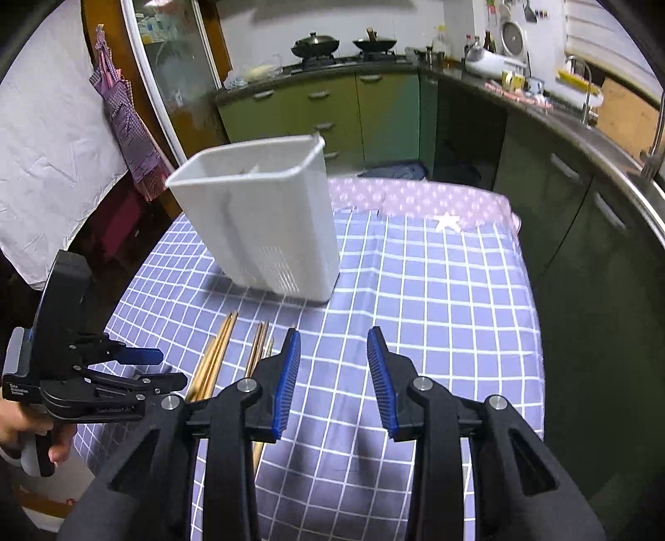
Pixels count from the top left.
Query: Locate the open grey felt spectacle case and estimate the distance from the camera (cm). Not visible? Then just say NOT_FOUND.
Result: NOT_FOUND
Query: Can you see the tall white plastic utensil caddy?
Result: Yes
Query: From where this photo was taken, how far away is the point at (411,155)?
Result: 162.8 centimetres
